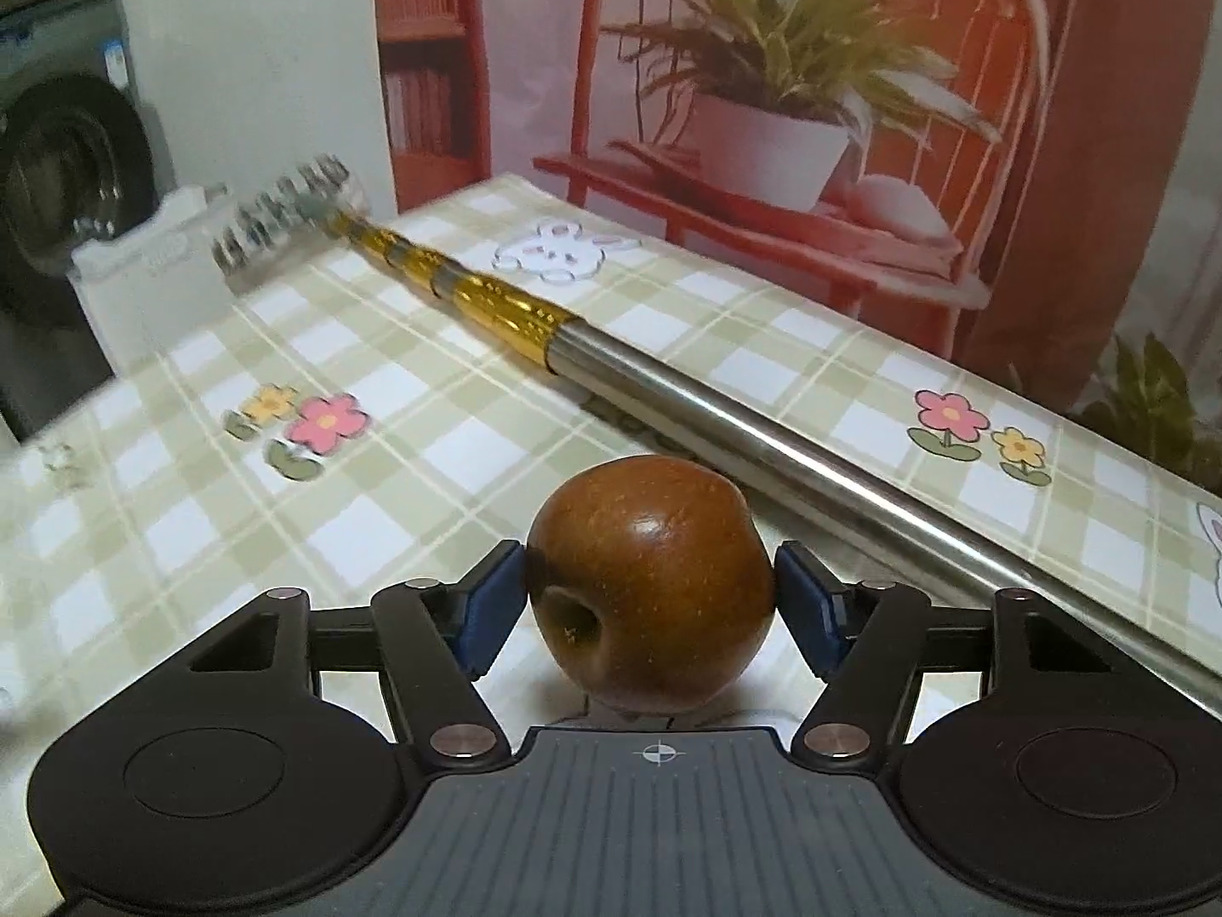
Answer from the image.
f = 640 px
| the glossy red-brown apple at (649, 576)_width | 5.0 centimeters |
| the glossy red-brown apple at (649, 576) or the long metal fruit-picker pole at (938, 553) farther away | The long metal fruit-picker pole |
| direct distance the glossy red-brown apple at (649, 576)–the long metal fruit-picker pole at (938, 553) | 16.9 centimeters |
